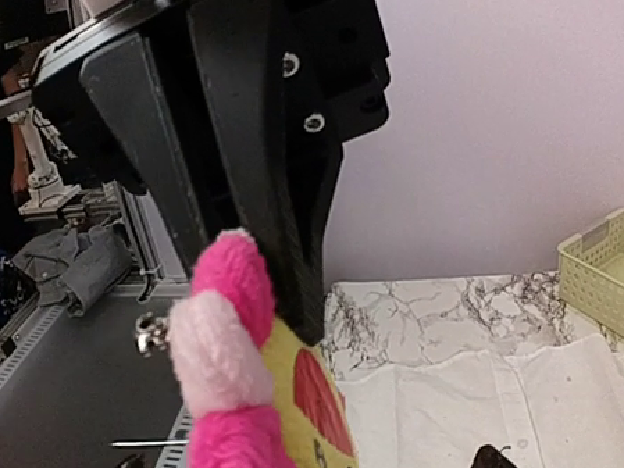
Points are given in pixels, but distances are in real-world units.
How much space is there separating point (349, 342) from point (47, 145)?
1.075 meters

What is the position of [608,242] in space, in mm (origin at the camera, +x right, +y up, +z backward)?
(475, -13, -660)

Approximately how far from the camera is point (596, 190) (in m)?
0.666

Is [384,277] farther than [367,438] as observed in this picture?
Yes

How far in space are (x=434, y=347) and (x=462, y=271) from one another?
218 millimetres

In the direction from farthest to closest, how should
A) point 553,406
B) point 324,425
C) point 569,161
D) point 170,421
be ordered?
point 569,161, point 170,421, point 553,406, point 324,425

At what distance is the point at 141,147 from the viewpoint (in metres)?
0.093

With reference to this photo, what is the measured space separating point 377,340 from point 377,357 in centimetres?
3.1

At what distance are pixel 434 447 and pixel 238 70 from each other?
0.461 metres

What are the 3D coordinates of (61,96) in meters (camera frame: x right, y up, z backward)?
(-0.068, 0.037, -0.112)

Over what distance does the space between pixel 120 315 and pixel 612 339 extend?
0.768m

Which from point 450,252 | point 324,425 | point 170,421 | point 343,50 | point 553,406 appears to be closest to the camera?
point 324,425

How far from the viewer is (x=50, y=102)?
0.370 feet

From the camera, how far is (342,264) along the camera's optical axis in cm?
79.7

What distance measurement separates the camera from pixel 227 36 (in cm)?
9.4

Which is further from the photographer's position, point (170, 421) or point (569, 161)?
point (569, 161)

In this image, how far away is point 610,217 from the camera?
65.0cm

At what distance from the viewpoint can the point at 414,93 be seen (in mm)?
641

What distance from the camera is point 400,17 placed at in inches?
23.24

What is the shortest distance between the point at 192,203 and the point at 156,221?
0.759 meters

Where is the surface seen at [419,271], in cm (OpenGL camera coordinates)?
(17.9, -6.3, -78.1)

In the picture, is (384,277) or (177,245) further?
(384,277)

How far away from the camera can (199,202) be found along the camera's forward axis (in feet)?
0.294
